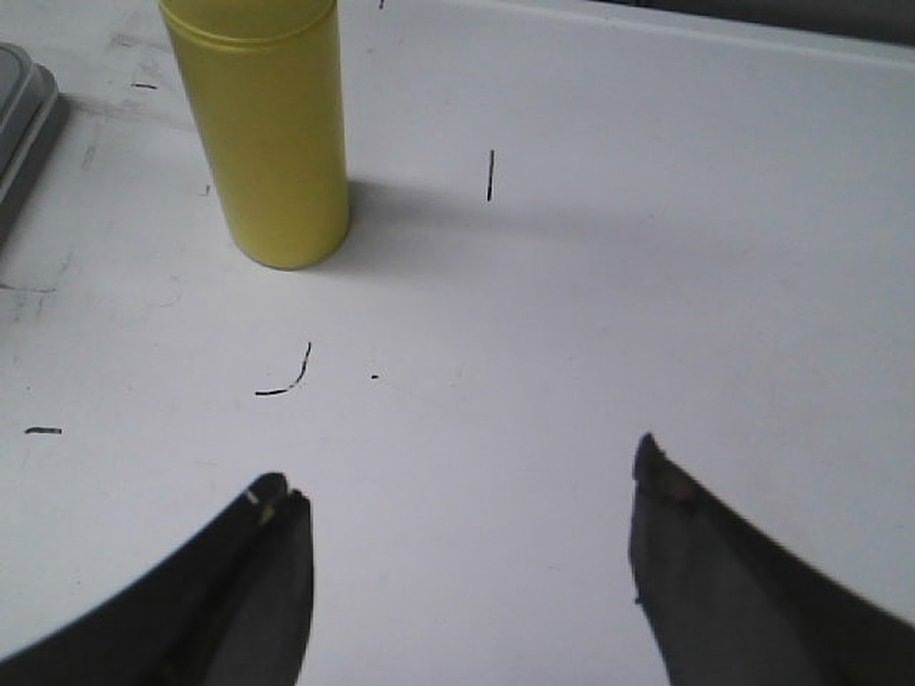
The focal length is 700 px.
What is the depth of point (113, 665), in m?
0.064
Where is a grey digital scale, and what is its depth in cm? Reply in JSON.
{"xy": [26, 85], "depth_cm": 36.0}
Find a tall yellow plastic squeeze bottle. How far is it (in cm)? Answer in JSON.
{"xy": [259, 60], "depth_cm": 25.0}
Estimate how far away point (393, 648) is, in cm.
28.6
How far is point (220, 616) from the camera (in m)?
0.079
